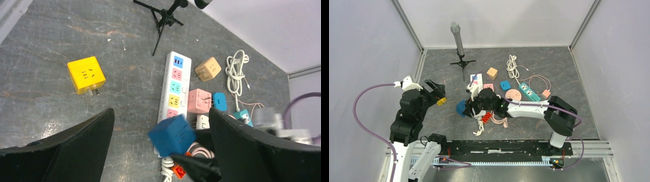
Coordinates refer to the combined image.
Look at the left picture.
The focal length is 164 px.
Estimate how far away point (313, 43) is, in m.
0.719
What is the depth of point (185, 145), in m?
0.295
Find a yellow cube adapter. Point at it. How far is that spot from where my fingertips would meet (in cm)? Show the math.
Where the fingertips would meet: pixel (161, 112), depth ≈ 14.9 cm
Yellow cube adapter: pixel (86, 74), depth ≈ 33.9 cm
Ahead = object depth − fingertip depth = 33.9 − 14.9 = 19.0 cm
Right of the fingertips ≈ -15.8 cm
Down from the fingertips ≈ -5.4 cm
Total distance = √(ahead² + right² + down²) = √(19.0² + (-15.8)² + (-5.4)²) = 25.3 cm
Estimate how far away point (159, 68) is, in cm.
50.0
